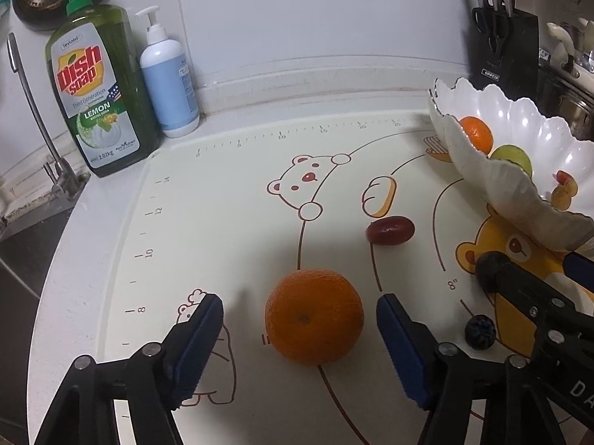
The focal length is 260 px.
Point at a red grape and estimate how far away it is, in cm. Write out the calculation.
Position in the image: (389, 229)
Endpoints: (390, 216), (390, 245)
Size in pixels = 245 - 216 = 29 px
Actual size ≈ 2.0 cm
Depth = focal length × actual size / size in pixels = 260 × 2.0 / 29 = 17.9 cm
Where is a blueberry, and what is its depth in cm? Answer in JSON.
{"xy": [479, 332], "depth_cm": 11.5}
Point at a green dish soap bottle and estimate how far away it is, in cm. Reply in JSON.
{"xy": [98, 89], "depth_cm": 19.8}
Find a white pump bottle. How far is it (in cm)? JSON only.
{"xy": [169, 76], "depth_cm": 25.2}
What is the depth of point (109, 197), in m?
0.244
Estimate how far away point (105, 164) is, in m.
0.263
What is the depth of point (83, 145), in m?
0.233
